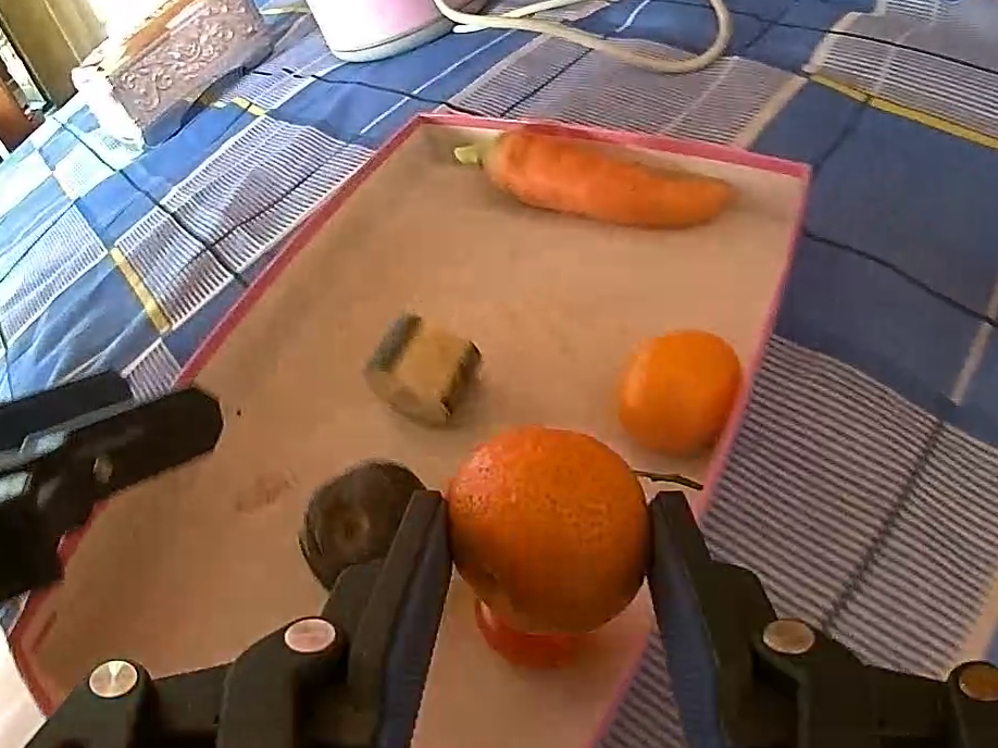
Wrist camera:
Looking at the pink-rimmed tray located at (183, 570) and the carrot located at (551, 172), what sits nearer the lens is the pink-rimmed tray.
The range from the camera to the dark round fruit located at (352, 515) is eighteen centimetres.
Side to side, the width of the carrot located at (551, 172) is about three centimetres.
